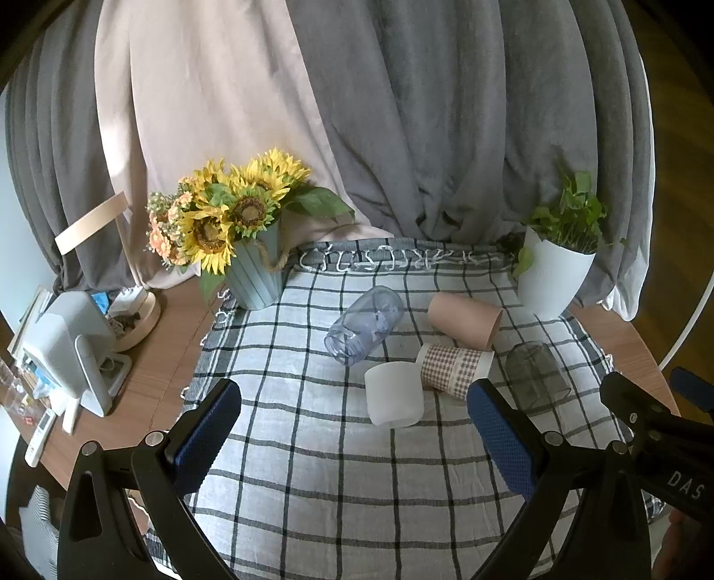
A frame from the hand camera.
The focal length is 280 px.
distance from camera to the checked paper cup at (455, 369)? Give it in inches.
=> about 11.8 inches
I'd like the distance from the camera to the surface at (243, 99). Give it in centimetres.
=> about 35.6 centimetres
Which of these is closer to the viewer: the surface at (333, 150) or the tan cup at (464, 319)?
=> the tan cup at (464, 319)
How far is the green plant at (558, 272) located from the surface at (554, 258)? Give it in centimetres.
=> about 2.8 centimetres
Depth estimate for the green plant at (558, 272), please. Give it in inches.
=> about 13.7 inches
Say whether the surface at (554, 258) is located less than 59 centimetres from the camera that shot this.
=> yes
